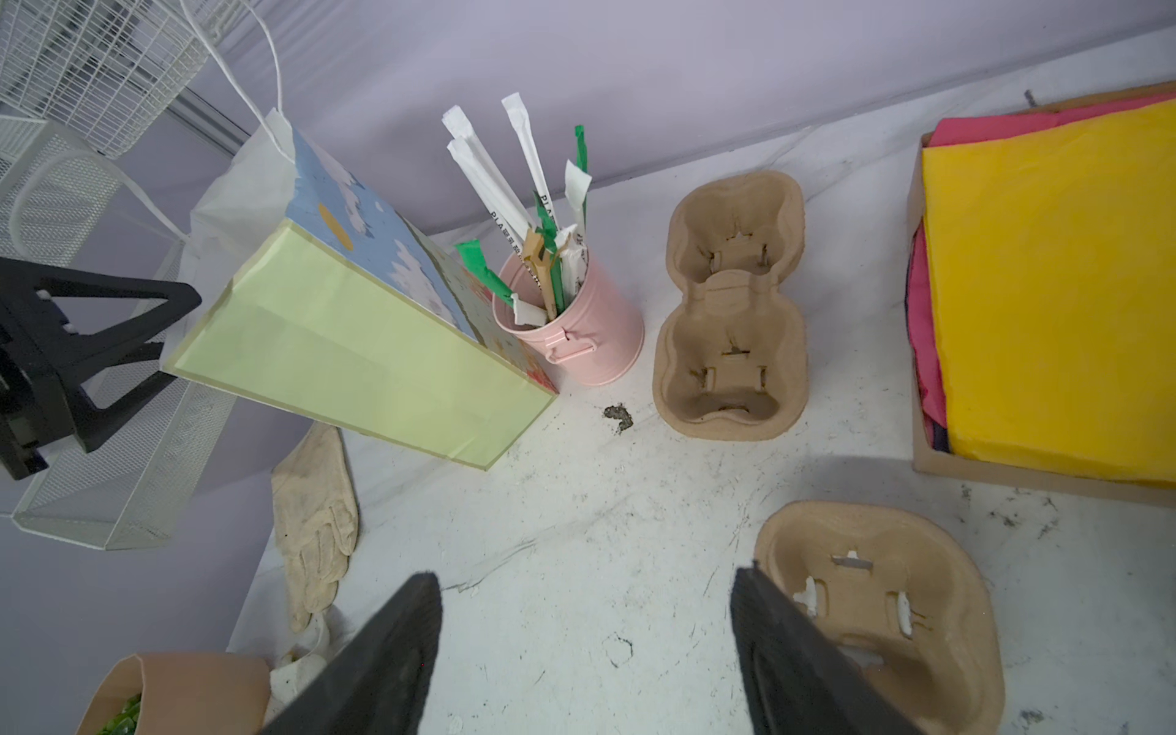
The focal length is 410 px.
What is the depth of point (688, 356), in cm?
33.1
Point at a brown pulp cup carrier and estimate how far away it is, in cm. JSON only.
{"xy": [732, 358], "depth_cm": 33.3}
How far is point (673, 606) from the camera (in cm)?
30.1
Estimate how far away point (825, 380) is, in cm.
30.7
